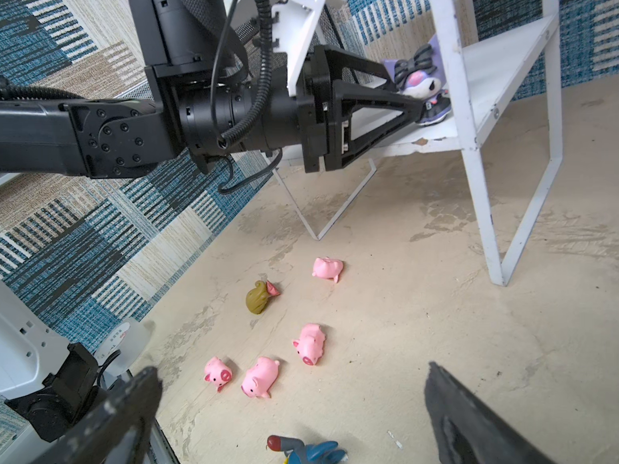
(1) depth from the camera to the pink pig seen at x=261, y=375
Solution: about 321 mm
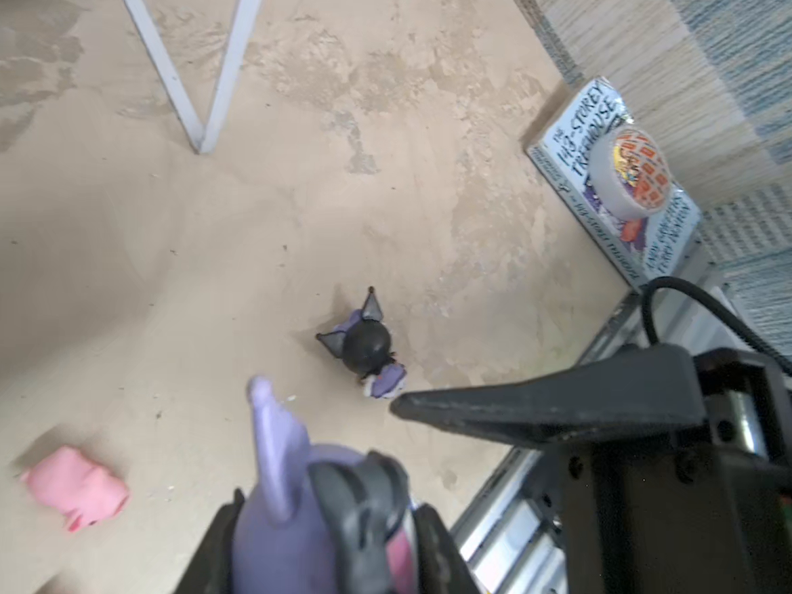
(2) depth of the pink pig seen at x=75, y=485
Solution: about 226 mm
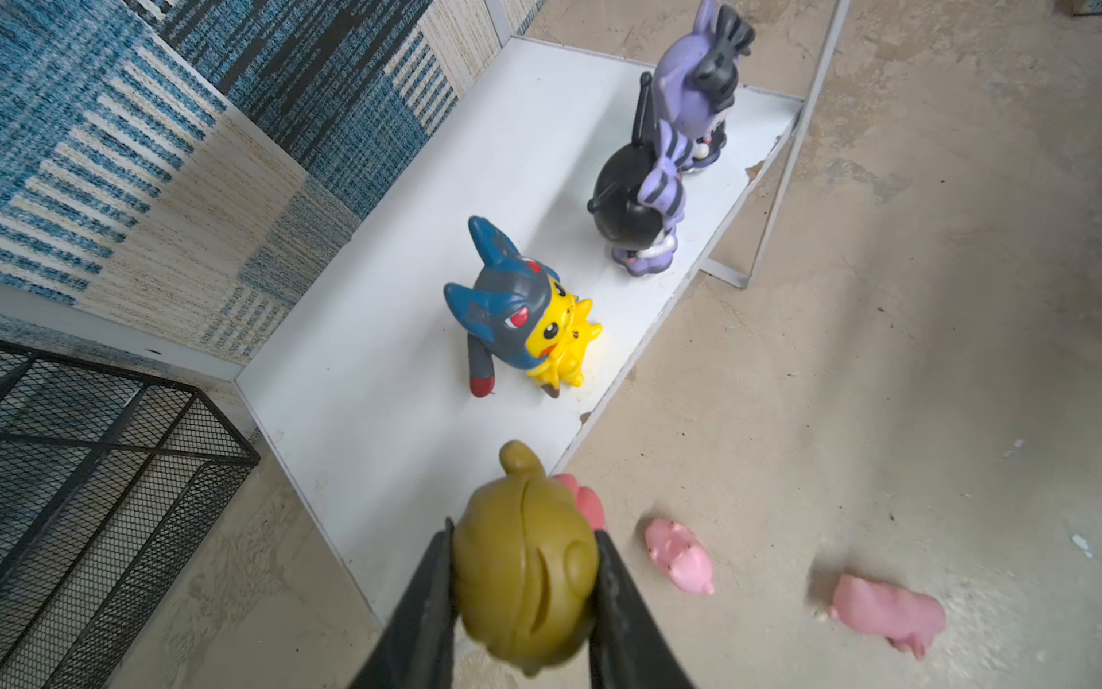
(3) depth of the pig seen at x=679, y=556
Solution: about 240 mm
